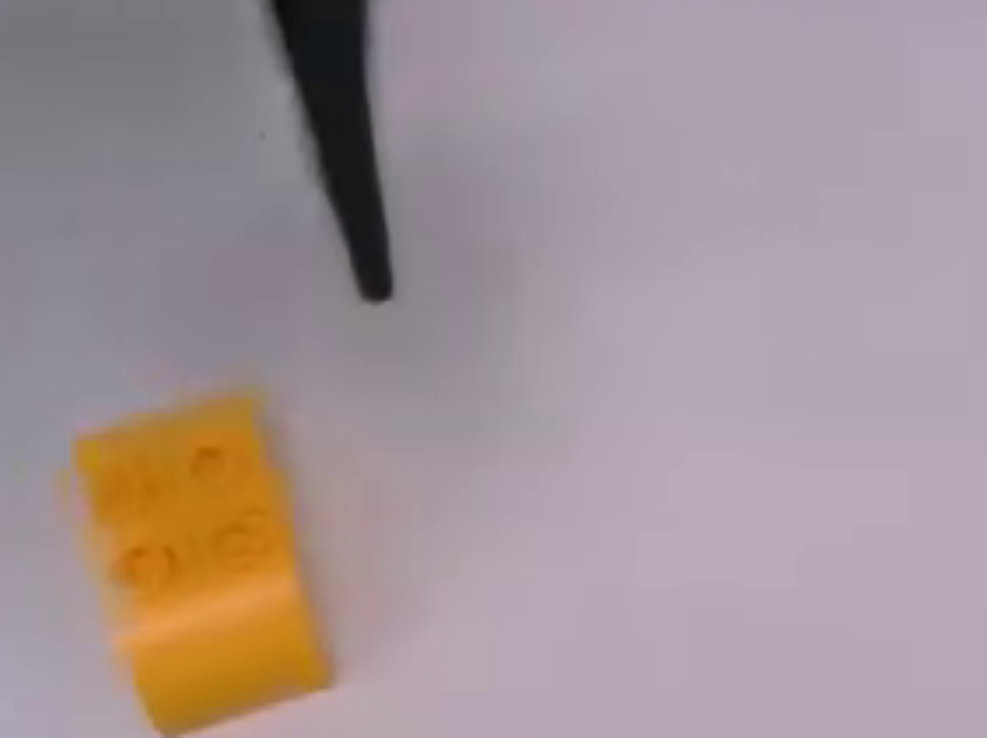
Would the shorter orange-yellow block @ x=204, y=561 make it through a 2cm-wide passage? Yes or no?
No
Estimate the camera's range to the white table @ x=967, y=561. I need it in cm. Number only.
27.4
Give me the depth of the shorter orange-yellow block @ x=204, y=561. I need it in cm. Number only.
23.8
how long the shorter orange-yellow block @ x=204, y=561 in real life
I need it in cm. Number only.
5.6
